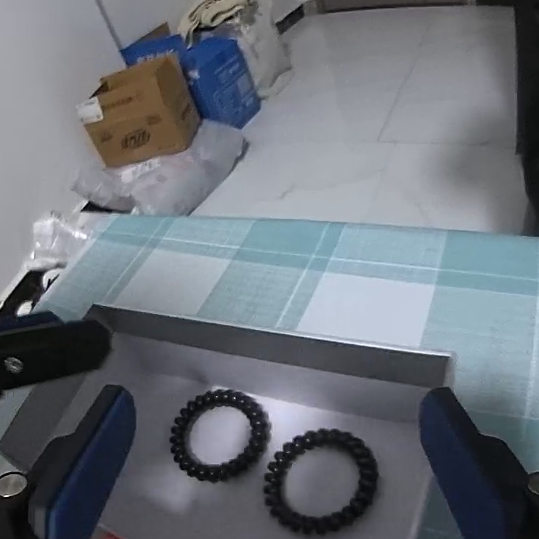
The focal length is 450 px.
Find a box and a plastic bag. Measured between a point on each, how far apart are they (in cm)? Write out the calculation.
Box: pixel (142, 113), depth ≈ 104.9 cm
Plastic bag: pixel (169, 185), depth ≈ 105.9 cm
Offset across the image ≈ 20.6 cm
Depth offset = 105.9 - 104.9 = 1.0 cm
Distance = √(offset across the image² + depth offset²) = √(20.6² + 1.0²) = 20.6 cm
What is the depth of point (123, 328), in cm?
22.9
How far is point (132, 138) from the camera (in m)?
1.10
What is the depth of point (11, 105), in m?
0.94
